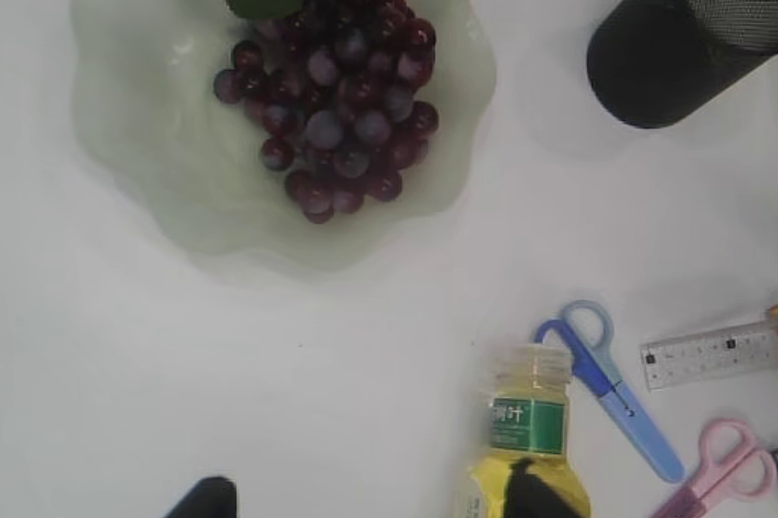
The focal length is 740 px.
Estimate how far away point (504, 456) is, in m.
0.40
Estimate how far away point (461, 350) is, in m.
0.45
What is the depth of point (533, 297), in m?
0.45
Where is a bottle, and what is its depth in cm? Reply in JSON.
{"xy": [530, 403], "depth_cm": 39.7}
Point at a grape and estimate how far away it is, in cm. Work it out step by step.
Location: (323, 131)
Endpoints: (311, 117), (338, 144)
Span in pixels = √((338 - 311)² + (144 - 117)²) = 38 px
Actual span ≈ 1.9 cm
Distance from the camera = focal length · actual span / span in pixels = 740 · 1.9 / 38 = 37.0 cm
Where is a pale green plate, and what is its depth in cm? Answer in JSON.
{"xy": [149, 118], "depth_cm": 41.0}
